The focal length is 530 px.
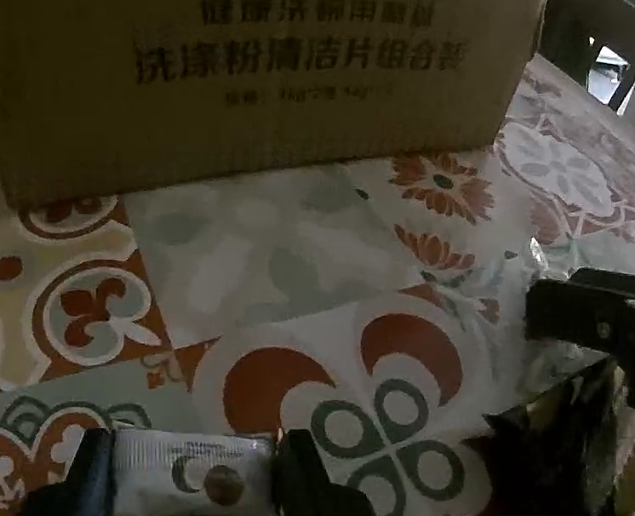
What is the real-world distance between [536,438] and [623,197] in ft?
0.669

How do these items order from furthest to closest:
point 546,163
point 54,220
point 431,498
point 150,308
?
point 546,163 → point 54,220 → point 150,308 → point 431,498

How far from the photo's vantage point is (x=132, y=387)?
13.2 centimetres

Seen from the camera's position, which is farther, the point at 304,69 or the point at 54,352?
the point at 304,69

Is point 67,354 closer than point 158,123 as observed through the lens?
Yes

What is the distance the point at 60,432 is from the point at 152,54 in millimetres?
117

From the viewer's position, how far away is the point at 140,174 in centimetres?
18.4

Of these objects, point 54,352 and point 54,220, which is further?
point 54,220

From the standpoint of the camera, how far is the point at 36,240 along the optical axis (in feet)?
0.541

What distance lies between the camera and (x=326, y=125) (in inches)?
8.09

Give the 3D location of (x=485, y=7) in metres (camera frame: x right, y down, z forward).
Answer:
(0.073, -0.102, 0.190)

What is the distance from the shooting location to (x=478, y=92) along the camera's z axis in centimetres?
22.6

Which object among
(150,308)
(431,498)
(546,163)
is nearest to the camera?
(431,498)

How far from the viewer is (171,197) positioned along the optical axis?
19.1 cm

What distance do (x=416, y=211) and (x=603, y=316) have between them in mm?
92

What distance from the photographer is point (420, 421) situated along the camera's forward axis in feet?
0.470

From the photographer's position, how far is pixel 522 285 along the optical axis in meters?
0.193

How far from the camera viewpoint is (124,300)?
15.4 centimetres

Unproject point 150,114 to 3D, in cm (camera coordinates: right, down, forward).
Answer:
(-5.5, -5.0, 16.7)

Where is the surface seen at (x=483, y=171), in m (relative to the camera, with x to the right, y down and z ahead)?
(0.082, -0.043, 0.247)

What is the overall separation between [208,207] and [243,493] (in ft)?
0.366

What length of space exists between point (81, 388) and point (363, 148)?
0.152 m

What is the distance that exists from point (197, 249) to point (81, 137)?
56 millimetres
